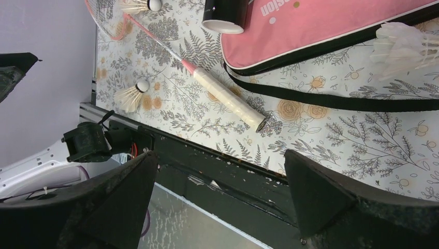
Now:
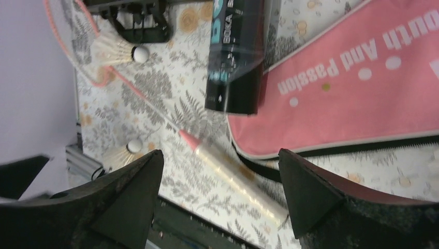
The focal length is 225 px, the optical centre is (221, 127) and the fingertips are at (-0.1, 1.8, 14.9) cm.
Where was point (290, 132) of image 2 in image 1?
[269, 44]
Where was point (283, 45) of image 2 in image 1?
out of view
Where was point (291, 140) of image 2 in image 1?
[269, 51]
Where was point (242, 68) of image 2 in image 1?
out of view
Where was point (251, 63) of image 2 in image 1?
out of view
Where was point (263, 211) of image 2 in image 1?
[244, 117]
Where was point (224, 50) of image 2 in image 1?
out of view
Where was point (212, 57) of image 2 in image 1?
out of view
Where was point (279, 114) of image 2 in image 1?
[261, 32]
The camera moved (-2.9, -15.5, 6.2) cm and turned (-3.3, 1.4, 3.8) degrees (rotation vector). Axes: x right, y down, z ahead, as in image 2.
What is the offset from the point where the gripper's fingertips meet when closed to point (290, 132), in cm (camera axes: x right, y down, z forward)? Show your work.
In image 1: (269, 44)
Lens distortion: small
With the camera's turn undone = (269, 44) rotated by (3.3, -1.4, -3.8) degrees = (258, 26)
Parallax in y = 26 - 132 = -106 px
Pixels from centre = 26 - 127 = -101 px
Depth = (focal length * move down - pixels from centre * move ahead) / parallax = (225 * (-15.5) - (-101) * 6.2) / (-106) = (-3487.5 - (-626.2)) / (-106) = -2861.3 / (-106) = 27.0 cm
Right of the camera = (x - centre x) * depth / focal length = (290 - 221) * 27.0 / 225 = 8.3 cm
Down from the camera = (y - centre y) * depth / focal length = (132 - 127) * 27.0 / 225 = 0.6 cm
Offset = (right, down, depth) - fingertips = (8.3, 0.6, 27.0) - (-0.1, 1.8, 14.9) = (8.4, -1.2, 12.1) cm
Is that point where the fingertips would close? no
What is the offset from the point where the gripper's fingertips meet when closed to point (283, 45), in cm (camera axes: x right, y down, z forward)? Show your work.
In image 1: out of view, so can't triangulate
Depth ~ 28.0 cm
Right of the camera = (x - centre x) * depth / focal length = (283 - 221) * 28.0 / 225 = 7.7 cm
Down from the camera = (y - centre y) * depth / focal length = (45 - 127) * 28.0 / 225 = -10.2 cm
Offset = (right, down, depth) - fingertips = (7.7, -10.2, 28.0) - (-0.1, 1.8, 14.9) = (7.8, -12.0, 13.1) cm
Is that point where the fingertips would close? no
